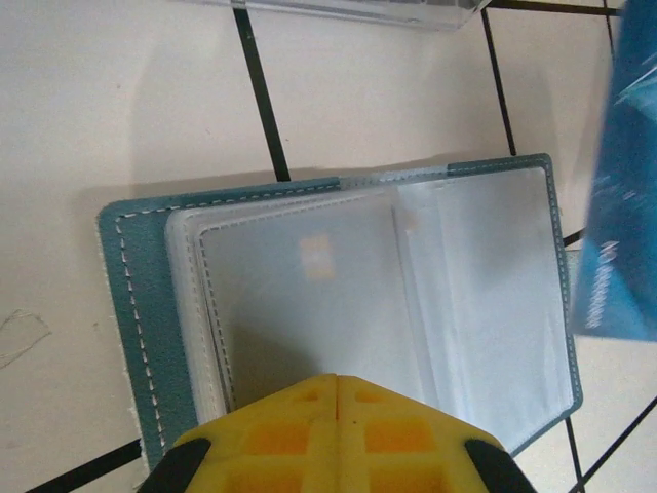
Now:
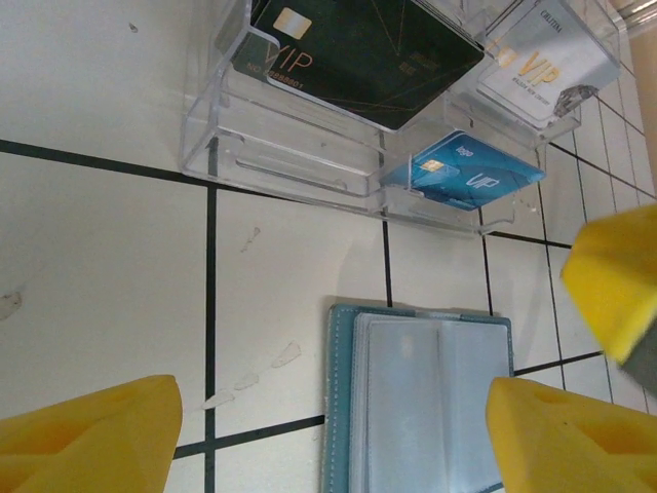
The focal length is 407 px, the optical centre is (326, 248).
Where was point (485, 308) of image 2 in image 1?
[501, 144]
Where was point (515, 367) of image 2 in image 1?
[565, 232]
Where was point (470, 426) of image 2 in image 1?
[489, 357]
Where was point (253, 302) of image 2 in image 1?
out of view
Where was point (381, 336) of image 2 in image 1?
[242, 250]
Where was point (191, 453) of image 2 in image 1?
out of view
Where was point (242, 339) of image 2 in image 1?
out of view
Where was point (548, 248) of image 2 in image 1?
[610, 21]
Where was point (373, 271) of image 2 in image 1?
[223, 116]
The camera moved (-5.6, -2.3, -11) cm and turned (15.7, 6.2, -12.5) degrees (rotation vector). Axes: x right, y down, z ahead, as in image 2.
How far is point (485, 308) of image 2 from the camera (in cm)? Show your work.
Match in image 1: (501, 144)
Lens distortion: small
Without the rotation = (501, 144) rotated by (-15.7, -6.2, 12.5) degrees = (454, 292)
Parallax in x = 454 - 485 = -31 px
Pixels from centre = 454 - 326 = 128 px
Depth = (focal length * move right - pixels from centre * move ahead) / parallax = (407 * (-5.6) - 128 * (-11)) / (-31) = (-2279.2 - (-1408)) / (-31) = -871.2 / (-31) = 28.1 cm
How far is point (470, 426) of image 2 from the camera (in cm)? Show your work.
Match in image 1: (489, 357)
Lens distortion: small
Without the rotation = (489, 357) rotated by (-15.7, -6.2, 12.5) degrees = (415, 515)
Parallax in y = 515 - 426 = 89 px
Pixels from centre = 515 - 248 = 267 px
Depth = (focal length * move down - pixels from centre * move ahead) / parallax = (407 * (-2.3) - 267 * (-11)) / 89 = (-936.1 - (-2937)) / 89 = 2000.9 / 89 = 22.5 cm
